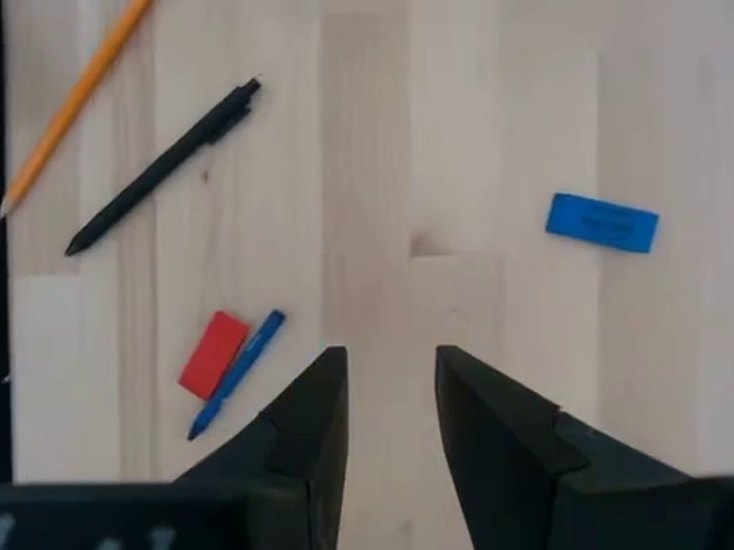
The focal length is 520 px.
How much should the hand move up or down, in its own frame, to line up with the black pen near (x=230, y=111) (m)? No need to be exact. Up by 0.04 m.
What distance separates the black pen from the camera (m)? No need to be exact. 0.27 m.
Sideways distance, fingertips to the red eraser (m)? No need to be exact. Left by 0.07 m.
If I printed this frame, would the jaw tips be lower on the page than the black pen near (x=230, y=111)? Yes.
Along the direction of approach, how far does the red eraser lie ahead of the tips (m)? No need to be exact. 0.16 m.
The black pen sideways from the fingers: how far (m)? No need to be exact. Left by 0.07 m.
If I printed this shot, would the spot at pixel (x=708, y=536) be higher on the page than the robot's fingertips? No.
